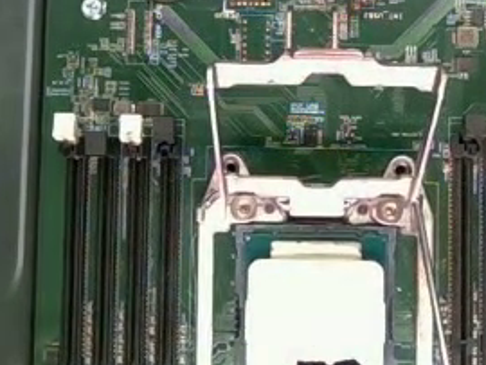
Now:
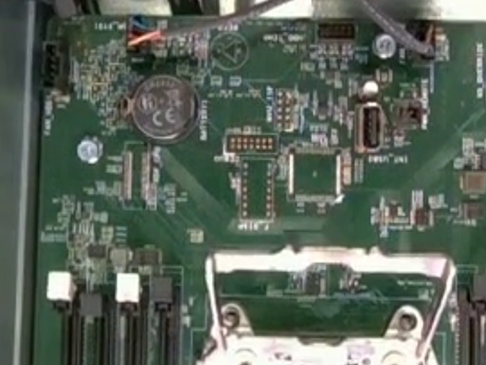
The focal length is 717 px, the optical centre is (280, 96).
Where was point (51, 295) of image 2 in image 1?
[56, 136]
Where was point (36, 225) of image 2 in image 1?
[42, 80]
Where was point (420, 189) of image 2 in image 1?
[413, 45]
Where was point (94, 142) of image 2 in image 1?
[98, 0]
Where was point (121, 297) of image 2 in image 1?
[124, 137]
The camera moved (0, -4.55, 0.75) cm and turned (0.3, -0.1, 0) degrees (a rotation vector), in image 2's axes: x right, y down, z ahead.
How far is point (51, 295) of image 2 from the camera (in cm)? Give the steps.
In image 1: (56, 136)
Lens distortion: small
Without the rotation = (56, 136) rotated by (-0.3, 0.1, 0) degrees = (57, 140)
Shift in y = 140 − 295 = -155 px
Pixels from centre = 140 − 96 = 44 px
Depth = (focal length × move down − pixels from centre × move ahead) / shift = (717 × (-4.55) − 44 × 0.75) / (-155) = (-3262.35 − 33) / (-155) = -3295.35 / (-155) = 21.3 cm
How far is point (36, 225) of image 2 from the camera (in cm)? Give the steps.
In image 1: (42, 80)
Lens distortion: small
Without the rotation = (42, 80) rotated by (-0.3, 0.1, 0) degrees = (43, 84)
Shift in y = 84 − 225 = -141 px
Pixels from centre = 84 − 96 = -12 px
Depth = (focal length × move down − pixels from centre × move ahead) / shift = (717 × (-4.55) − (-12) × 0.75) / (-141) = (-3262.35 − (-9)) / (-141) = -3253.35 / (-141) = 23.1 cm
